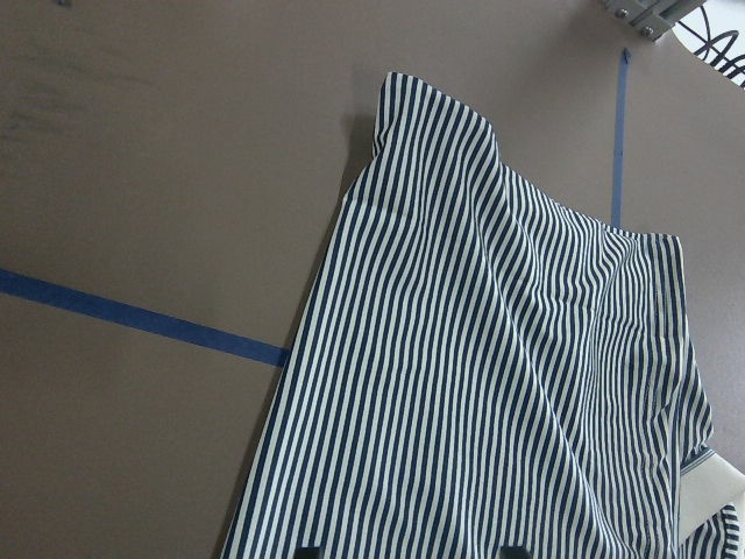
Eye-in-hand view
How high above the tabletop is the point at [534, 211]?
0.7 inches

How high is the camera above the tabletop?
11.0 inches

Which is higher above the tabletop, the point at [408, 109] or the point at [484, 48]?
the point at [408, 109]

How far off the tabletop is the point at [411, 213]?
0.7 inches

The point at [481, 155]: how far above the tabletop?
1.2 inches

